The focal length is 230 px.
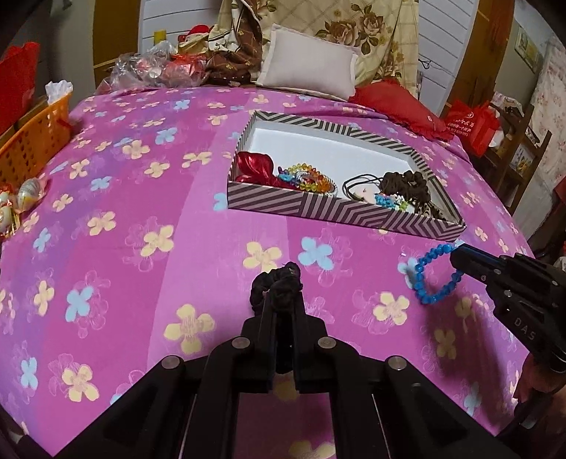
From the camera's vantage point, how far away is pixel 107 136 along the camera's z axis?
33.6 centimetres

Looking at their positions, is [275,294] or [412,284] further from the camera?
[412,284]

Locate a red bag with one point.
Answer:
(473, 126)

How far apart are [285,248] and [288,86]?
79.4 centimetres

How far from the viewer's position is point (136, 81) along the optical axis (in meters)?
0.551

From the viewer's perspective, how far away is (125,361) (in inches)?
4.77

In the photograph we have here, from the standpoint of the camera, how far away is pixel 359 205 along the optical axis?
0.230 meters

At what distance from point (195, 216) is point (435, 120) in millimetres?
862

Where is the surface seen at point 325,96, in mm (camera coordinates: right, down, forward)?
(164, -530, 776)

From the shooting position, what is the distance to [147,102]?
475 mm

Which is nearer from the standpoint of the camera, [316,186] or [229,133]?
[316,186]

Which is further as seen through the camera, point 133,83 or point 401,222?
point 133,83

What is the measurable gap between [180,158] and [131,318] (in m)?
0.236

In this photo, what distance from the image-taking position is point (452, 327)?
181mm

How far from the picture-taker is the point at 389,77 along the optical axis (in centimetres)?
80.6

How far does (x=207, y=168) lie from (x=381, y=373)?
297mm

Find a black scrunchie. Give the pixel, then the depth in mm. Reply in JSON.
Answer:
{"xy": [275, 286], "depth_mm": 113}

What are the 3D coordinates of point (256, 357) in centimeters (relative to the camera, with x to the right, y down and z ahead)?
(-1.0, 4.5, 7.1)

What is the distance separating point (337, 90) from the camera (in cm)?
76.9

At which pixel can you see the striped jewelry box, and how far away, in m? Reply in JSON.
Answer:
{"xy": [322, 207], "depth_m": 0.235}
